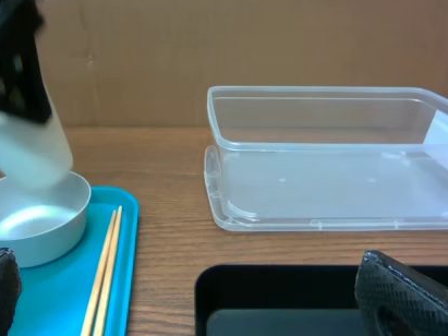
Fingertips to the black tray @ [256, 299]: how far, in centimetres?
22.3 cm.

distance camera the white bowl @ [21, 219]
[centimetres]
39.0 cm.

What lateral correction lines the TCP up with the white bowl @ [21, 219], in centimetres?
18.5 cm left.

